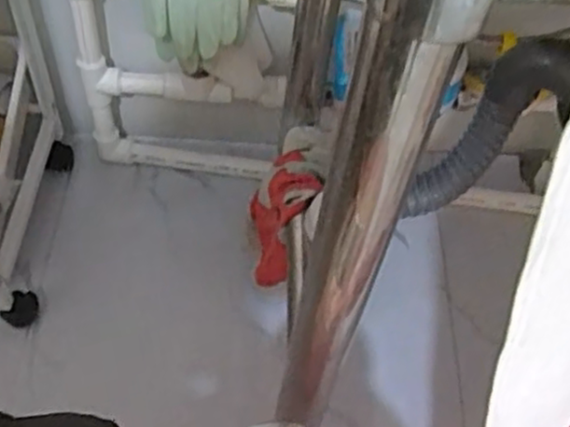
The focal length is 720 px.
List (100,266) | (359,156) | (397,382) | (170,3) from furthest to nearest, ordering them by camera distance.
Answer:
(100,266), (397,382), (170,3), (359,156)

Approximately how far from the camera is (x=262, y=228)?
29.71 inches

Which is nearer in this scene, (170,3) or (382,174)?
(382,174)

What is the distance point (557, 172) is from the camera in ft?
0.880

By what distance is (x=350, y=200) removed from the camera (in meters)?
0.350

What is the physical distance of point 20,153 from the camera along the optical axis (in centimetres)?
84.0

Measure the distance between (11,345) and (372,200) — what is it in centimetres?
57.0

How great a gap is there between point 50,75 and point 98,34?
0.449 ft

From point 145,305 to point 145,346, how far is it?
53 millimetres

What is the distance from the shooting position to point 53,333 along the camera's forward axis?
805 mm

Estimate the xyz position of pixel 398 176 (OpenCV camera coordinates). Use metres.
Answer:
(0.054, -0.017, 0.338)

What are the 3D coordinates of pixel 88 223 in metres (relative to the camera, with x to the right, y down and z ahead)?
(-0.244, 0.012, 0.887)

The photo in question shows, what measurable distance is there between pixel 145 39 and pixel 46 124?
16.5cm

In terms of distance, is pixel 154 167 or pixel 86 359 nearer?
pixel 86 359

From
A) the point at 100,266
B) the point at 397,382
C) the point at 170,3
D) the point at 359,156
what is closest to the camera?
the point at 359,156

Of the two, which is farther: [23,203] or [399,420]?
[23,203]

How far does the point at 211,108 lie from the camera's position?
921mm

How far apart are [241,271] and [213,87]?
21.7 cm

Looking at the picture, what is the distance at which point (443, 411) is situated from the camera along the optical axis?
2.480ft

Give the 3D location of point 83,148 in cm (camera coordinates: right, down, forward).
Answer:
(-26.8, -8.6, 95.1)

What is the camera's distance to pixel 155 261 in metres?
0.866

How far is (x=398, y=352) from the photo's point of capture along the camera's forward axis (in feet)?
2.607

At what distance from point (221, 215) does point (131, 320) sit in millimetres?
173
